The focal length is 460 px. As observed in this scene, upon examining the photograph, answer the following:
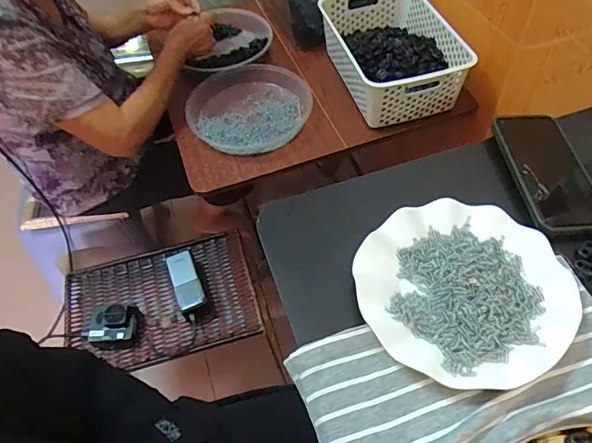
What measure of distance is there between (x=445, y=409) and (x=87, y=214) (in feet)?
3.076

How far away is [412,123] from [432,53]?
144 mm

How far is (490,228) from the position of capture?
0.448m

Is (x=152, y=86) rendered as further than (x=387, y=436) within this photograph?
Yes

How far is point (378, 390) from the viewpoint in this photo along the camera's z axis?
378mm

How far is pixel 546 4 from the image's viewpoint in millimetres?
677

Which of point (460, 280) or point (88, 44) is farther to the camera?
point (88, 44)

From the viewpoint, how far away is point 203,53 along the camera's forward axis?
99.7 centimetres

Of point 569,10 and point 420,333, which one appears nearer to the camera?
point 420,333

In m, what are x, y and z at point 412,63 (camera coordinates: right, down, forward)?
(0.223, -0.304, 0.876)

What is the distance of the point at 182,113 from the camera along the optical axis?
35.87 inches

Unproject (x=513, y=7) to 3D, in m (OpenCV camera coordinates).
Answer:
(0.356, -0.350, 0.742)

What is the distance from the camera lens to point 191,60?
1.005 meters

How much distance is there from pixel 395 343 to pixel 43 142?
81.9 centimetres

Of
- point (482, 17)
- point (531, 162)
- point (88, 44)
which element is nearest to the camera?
point (531, 162)

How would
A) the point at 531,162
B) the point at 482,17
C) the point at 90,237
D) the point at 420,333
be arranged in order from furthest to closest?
the point at 90,237, the point at 482,17, the point at 531,162, the point at 420,333

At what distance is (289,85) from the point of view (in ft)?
3.160

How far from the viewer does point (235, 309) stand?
917 millimetres

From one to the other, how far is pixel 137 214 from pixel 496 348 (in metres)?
0.906

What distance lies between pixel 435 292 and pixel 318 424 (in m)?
0.154

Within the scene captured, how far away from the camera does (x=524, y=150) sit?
0.574m

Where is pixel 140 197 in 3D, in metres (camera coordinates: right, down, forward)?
(-0.348, -0.054, 1.046)

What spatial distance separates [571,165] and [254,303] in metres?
0.601
